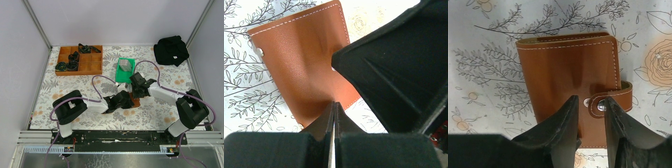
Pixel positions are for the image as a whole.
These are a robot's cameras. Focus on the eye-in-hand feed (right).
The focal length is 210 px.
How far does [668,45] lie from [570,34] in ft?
0.247

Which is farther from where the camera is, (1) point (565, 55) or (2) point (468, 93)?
(2) point (468, 93)

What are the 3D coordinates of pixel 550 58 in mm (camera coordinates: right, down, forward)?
(-6, -18, 148)

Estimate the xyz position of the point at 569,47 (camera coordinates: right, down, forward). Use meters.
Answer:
(0.007, -0.025, 0.141)

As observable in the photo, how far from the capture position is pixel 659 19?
0.139 meters

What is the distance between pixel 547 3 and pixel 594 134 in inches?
4.34

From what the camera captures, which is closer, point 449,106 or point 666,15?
point 666,15

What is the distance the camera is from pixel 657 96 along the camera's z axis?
16.7cm

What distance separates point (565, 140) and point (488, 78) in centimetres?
13.2

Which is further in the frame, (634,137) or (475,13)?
(475,13)

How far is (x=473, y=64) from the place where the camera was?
0.193 metres

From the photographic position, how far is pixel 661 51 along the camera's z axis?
0.150 m

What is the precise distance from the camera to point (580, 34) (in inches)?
6.12

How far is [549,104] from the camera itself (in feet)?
0.557

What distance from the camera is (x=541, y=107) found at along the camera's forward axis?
6.91 inches

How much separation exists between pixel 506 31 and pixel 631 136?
13.3 cm

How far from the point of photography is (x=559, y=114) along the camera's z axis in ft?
0.355
